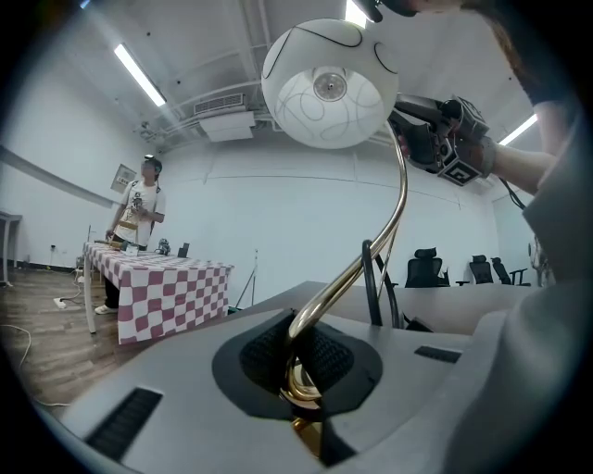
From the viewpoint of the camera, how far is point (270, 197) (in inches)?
77.90

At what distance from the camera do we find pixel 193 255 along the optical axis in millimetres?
1910

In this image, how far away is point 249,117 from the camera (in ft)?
5.17

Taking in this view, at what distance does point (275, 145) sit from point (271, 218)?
51.60 inches

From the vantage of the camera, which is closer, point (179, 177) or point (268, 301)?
point (268, 301)

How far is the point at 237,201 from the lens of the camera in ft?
6.56

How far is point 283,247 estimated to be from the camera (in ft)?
6.11

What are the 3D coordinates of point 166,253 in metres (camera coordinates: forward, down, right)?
(1.051, 0.150, -1.235)

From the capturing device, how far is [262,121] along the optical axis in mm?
1779

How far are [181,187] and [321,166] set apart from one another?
2.55 m

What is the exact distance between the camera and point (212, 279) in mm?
909

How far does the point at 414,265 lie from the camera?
161.9cm

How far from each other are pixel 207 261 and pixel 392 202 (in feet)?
8.41

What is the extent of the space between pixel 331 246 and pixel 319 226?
12.61 inches

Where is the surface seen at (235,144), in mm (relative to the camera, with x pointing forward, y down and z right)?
(2183, -1714, -1099)
